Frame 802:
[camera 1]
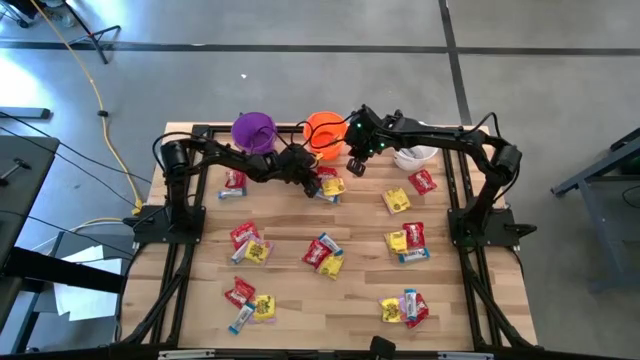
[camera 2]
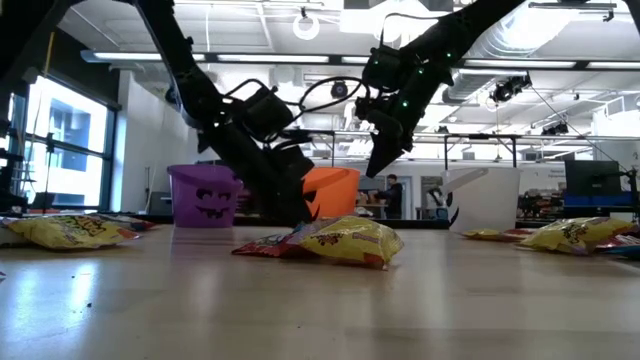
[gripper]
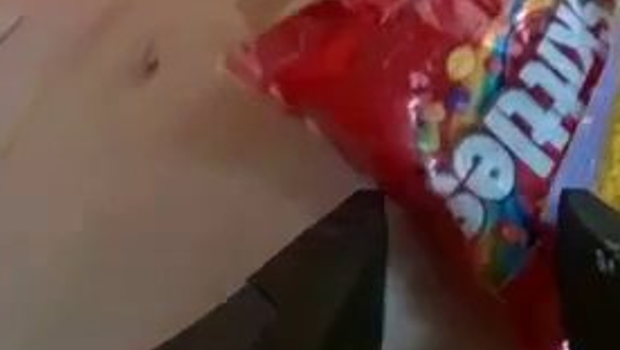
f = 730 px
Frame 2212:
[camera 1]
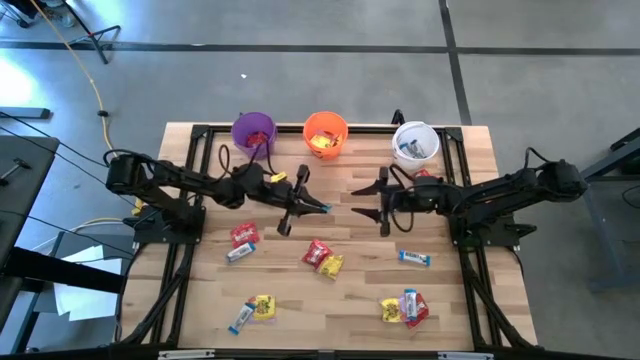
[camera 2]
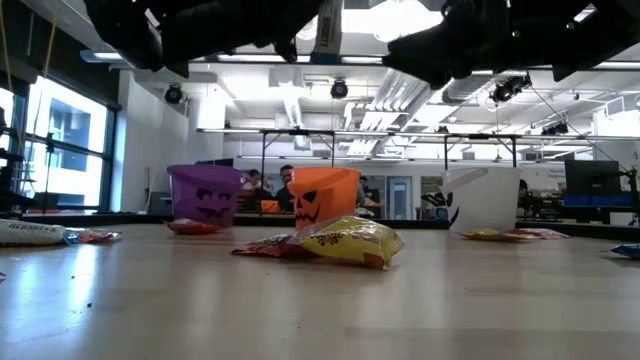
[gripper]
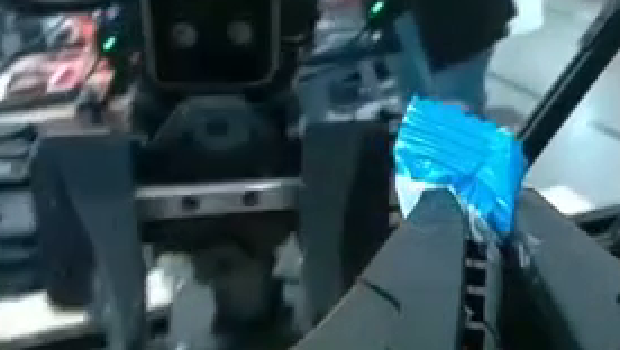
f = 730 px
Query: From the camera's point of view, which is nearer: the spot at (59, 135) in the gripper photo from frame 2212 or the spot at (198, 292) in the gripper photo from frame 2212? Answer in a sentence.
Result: Between the spot at (59, 135) in the gripper photo from frame 2212 and the spot at (198, 292) in the gripper photo from frame 2212, the lens is nearest to the spot at (59, 135) in the gripper photo from frame 2212.
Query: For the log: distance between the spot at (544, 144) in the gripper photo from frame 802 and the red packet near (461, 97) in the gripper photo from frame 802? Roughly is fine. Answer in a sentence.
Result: The real-world distance between the spot at (544, 144) in the gripper photo from frame 802 and the red packet near (461, 97) in the gripper photo from frame 802 is approximately 14 millimetres.
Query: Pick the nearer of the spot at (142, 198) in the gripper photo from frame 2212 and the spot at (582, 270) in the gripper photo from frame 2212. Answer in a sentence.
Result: Comparing how far the spot at (142, 198) in the gripper photo from frame 2212 and the spot at (582, 270) in the gripper photo from frame 2212 are from the camera, the nearer is the spot at (582, 270) in the gripper photo from frame 2212.
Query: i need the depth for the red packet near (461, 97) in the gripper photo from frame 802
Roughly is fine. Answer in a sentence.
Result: Looking through the camera, the red packet near (461, 97) in the gripper photo from frame 802 is about 106 millimetres away.
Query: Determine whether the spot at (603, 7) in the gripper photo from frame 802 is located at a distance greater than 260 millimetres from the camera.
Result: Nope.
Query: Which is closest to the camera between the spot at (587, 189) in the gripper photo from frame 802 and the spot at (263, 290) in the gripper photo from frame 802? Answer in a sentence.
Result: Weighing the spot at (587, 189) in the gripper photo from frame 802 against the spot at (263, 290) in the gripper photo from frame 802 for camera distance, the nearer is the spot at (263, 290) in the gripper photo from frame 802.
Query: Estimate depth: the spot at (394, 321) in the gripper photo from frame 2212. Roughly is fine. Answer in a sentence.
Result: The spot at (394, 321) in the gripper photo from frame 2212 sits 67 millimetres from the camera.
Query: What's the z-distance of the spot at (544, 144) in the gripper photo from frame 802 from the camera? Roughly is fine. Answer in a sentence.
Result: The distance from the camera to the spot at (544, 144) in the gripper photo from frame 802 is 106 millimetres.
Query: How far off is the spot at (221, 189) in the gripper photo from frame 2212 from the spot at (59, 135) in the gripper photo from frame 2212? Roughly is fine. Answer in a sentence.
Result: The Euclidean distance from the spot at (59, 135) in the gripper photo from frame 2212 to the spot at (221, 189) in the gripper photo from frame 2212 measures 53 millimetres.
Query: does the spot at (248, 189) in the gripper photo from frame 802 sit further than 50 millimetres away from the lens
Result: Yep.
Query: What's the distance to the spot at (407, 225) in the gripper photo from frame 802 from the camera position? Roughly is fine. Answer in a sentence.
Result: Judging by eye, the spot at (407, 225) in the gripper photo from frame 802 is 114 millimetres from the camera.
